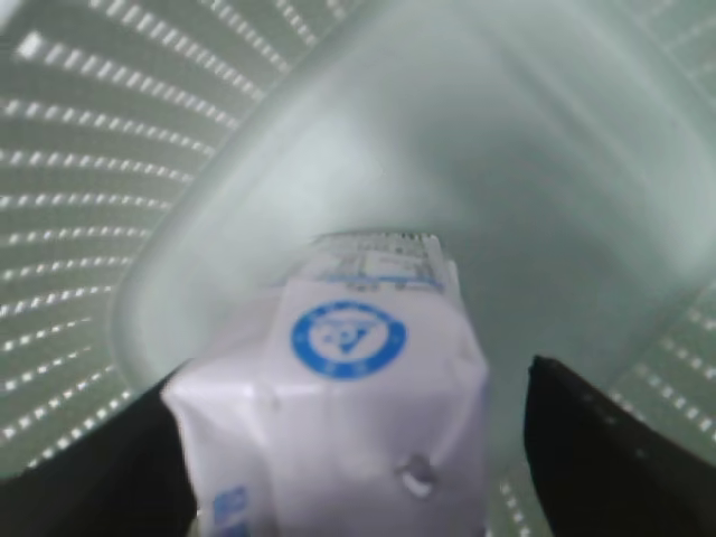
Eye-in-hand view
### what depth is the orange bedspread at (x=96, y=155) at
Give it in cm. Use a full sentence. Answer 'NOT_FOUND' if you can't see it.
NOT_FOUND

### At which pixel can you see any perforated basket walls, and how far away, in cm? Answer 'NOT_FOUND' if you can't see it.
(x=102, y=168), 12.6 centimetres

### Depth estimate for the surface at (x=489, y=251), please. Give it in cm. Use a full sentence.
The surface at (x=489, y=251) lies at roughly 16.8 centimetres from the camera.

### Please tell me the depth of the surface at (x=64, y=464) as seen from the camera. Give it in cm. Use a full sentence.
From the lens, the surface at (x=64, y=464) is about 7.8 centimetres away.

